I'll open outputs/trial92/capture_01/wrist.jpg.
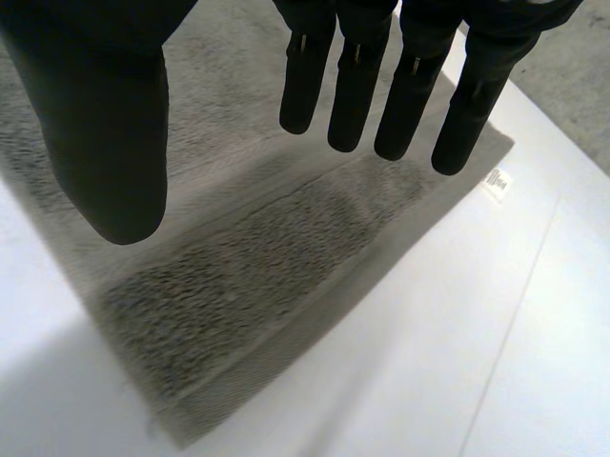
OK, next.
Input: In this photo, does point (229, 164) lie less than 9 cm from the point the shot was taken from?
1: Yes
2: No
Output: 2
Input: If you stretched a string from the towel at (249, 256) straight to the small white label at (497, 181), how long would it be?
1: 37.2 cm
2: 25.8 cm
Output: 2
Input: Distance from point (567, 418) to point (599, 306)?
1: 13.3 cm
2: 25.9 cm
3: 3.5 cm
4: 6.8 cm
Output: 1
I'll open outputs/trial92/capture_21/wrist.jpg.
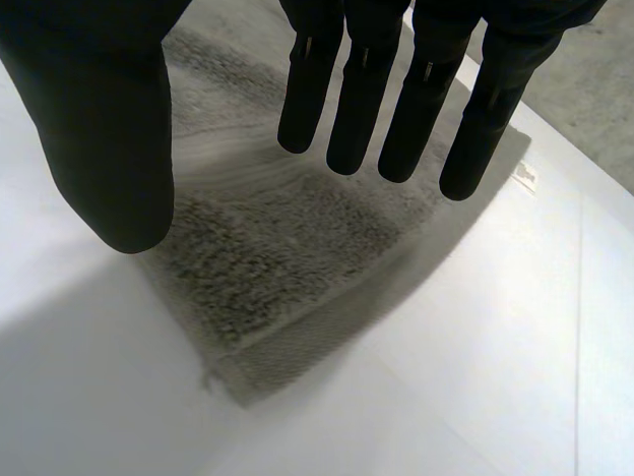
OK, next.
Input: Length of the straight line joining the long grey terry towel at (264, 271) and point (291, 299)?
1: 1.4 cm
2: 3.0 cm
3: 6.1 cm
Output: 1
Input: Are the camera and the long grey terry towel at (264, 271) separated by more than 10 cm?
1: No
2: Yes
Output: 2
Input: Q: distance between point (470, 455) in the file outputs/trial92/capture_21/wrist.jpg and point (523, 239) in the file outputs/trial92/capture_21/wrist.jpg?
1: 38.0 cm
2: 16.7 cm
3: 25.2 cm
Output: 2
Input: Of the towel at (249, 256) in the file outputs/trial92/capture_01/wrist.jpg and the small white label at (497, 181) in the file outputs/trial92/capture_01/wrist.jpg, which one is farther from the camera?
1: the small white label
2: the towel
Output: 1
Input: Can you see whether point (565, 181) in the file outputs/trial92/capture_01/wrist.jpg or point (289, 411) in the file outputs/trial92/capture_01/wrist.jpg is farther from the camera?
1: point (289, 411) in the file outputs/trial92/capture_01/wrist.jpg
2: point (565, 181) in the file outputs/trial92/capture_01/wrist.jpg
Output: 2
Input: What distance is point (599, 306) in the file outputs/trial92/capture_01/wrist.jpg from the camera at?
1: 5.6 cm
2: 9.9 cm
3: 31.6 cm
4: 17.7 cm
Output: 3
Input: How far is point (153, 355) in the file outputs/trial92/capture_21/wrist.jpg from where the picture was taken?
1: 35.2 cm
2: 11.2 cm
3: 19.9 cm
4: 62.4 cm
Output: 2
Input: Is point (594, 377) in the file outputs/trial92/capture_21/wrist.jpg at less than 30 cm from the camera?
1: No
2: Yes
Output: 2
